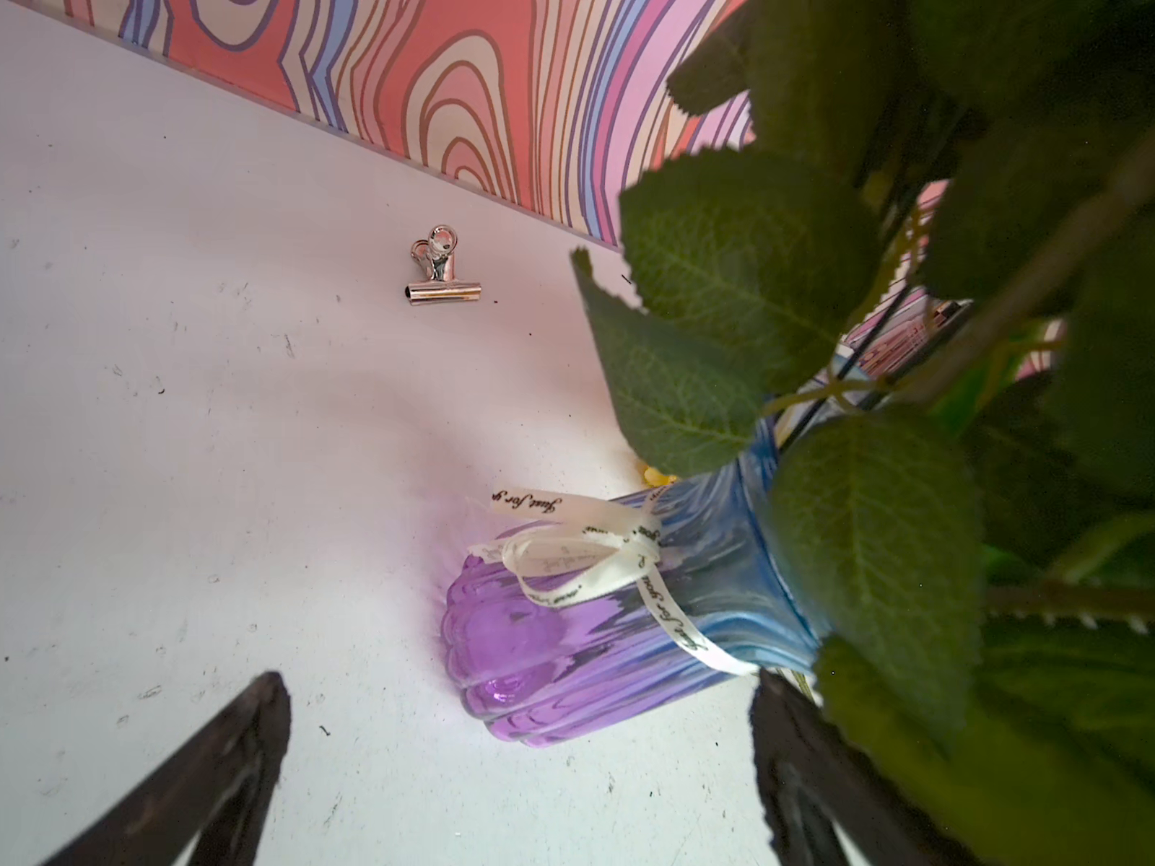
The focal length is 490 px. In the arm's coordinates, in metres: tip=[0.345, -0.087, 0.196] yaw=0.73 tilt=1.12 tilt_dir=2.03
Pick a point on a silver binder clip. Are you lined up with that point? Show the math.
Silver binder clip: pixel (433, 250)
Where the gripper would land if lowered straight down: (321, 737)
Gap right in the image ≈ 0.015 m
Gap up in the image ≈ 0.310 m
Image right, in the arm's axes = (cos(yaw), sin(yaw)) = (cos(0.73), sin(0.73)) = (0.745, 0.667)
Image up, in the arm's axes = (-sin(yaw), cos(yaw)) = (-0.667, 0.745)
Move = gap right × image right + gap up × image up = 0.015 × (0.745, 0.667) + 0.310 × (-0.667, 0.745) = (-0.196, 0.241) m
Goal = tip + move = (0.345, -0.087) + (-0.196, 0.241) = (0.149, 0.154) m
Distance to move = √((-0.196)² + 0.241²) = 0.311 m
Lined up (within 0.02 m)? 0.311 ≥ 0.02, so no
